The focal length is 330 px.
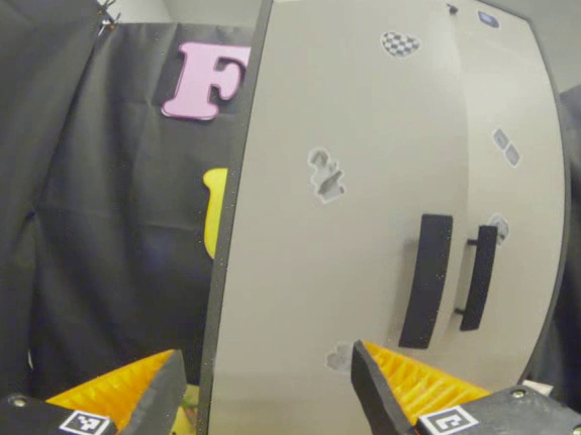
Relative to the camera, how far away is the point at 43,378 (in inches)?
22.52

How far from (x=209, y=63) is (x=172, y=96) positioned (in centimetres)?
10.9

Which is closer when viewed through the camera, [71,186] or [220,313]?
[220,313]

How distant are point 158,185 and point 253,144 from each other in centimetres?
42.1

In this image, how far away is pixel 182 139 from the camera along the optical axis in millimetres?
576

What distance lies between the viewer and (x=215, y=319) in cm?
21.8

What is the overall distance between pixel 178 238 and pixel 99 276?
8.02 inches

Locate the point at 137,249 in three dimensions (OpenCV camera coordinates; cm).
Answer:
(-29.6, 7.8, 58.1)

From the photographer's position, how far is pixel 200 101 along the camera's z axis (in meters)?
0.57

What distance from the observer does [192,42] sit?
558 mm

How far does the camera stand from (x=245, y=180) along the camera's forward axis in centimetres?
21.8

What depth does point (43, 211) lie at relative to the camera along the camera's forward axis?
21.71 inches

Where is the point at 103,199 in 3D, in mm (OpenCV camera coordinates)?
(-375, -35, 571)

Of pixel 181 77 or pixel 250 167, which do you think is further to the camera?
pixel 181 77

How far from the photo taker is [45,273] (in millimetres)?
559

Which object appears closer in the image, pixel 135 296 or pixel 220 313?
pixel 220 313

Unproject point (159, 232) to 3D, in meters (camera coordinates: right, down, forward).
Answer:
(-0.250, 0.037, 0.582)

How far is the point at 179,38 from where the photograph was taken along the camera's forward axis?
1.820ft

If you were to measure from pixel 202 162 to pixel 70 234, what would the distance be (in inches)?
13.32

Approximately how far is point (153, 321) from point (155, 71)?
0.59 m

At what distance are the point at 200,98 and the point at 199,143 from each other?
0.341 ft
